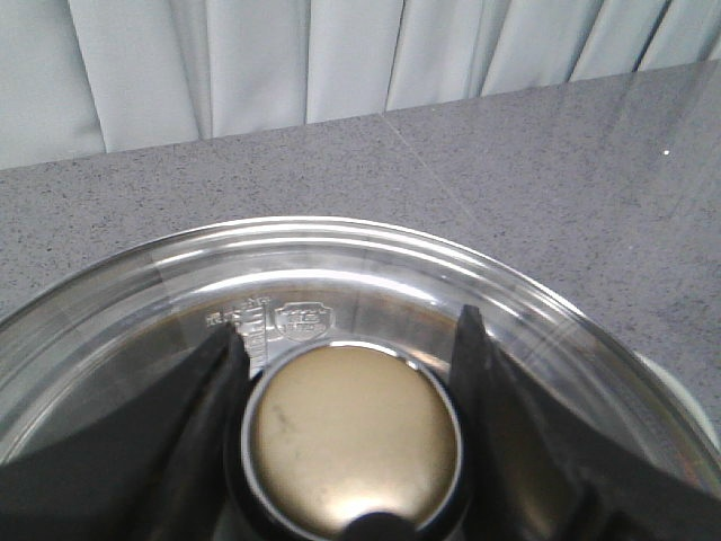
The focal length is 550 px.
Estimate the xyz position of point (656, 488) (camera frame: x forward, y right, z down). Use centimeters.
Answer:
(6.8, 3.6, 3.0)

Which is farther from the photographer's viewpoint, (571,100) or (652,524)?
(571,100)

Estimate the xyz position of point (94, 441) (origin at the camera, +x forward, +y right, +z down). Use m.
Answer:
(0.073, -0.035, 0.026)

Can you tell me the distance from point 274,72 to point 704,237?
0.42 m

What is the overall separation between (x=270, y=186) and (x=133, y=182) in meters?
0.11

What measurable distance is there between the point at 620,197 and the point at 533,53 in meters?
0.21

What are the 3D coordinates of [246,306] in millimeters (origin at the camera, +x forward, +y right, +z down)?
(184, -38, 20)

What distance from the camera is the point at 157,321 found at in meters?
0.17

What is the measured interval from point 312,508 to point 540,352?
0.12 meters

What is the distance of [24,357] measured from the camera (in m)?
0.15

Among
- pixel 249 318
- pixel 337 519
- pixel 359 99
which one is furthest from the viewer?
pixel 359 99

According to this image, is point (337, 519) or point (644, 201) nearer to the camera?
point (337, 519)

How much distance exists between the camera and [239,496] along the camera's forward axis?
0.09 m

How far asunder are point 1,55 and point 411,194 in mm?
334

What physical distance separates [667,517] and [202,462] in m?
0.06

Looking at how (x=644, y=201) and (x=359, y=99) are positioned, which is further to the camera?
(x=359, y=99)

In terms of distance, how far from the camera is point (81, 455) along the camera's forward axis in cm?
6.9

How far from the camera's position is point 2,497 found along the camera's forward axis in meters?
0.06

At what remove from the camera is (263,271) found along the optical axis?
0.609ft

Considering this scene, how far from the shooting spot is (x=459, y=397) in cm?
11.1

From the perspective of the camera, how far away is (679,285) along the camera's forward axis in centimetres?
44.3

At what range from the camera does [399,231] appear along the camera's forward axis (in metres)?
0.19

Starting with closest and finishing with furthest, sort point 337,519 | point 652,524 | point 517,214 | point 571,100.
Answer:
point 652,524
point 337,519
point 517,214
point 571,100
